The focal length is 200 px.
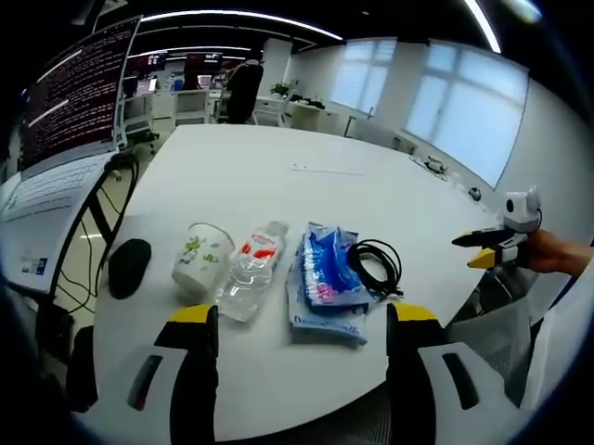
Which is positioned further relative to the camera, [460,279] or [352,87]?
[352,87]

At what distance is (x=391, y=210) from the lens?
21.30 inches

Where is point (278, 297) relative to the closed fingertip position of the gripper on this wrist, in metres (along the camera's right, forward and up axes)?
(-0.030, 0.130, -0.054)

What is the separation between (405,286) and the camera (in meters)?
0.318

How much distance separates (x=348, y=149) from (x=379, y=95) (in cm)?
278.3

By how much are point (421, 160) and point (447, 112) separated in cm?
125.9

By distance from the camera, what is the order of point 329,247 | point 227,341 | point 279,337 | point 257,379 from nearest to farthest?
point 257,379 → point 227,341 → point 279,337 → point 329,247

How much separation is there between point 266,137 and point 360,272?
74.6cm

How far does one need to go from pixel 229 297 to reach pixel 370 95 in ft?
12.682

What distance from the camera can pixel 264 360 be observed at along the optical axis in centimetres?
17.8

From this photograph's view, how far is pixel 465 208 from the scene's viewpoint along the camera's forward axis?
87.4 cm

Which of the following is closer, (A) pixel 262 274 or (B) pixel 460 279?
(A) pixel 262 274

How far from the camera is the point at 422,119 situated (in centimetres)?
218.5

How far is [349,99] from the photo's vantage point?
3.382 metres

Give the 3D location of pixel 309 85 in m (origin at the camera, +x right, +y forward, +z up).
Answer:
(0.188, 4.402, 3.659)

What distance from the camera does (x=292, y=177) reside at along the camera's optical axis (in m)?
0.551

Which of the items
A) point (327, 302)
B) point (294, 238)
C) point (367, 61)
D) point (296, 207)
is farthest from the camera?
point (367, 61)

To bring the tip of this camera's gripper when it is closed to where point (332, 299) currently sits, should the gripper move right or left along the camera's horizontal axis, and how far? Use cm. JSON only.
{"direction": "right", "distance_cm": 4.1}

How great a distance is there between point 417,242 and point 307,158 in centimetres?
47.7

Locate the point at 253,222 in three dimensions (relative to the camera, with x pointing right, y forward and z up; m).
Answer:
(-0.092, 0.363, -0.002)

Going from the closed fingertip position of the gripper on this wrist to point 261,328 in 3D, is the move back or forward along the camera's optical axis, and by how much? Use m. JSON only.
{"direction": "forward", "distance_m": 0.086}

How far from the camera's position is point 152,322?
6.48 inches

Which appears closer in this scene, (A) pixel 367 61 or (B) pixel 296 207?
(B) pixel 296 207

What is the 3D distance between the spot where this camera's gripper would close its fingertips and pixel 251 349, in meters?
0.128

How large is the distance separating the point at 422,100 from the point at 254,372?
3314 mm

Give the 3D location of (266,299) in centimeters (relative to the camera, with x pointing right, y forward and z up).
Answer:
(-4.8, 24.5, -10.6)

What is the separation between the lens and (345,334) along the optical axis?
0.205 metres
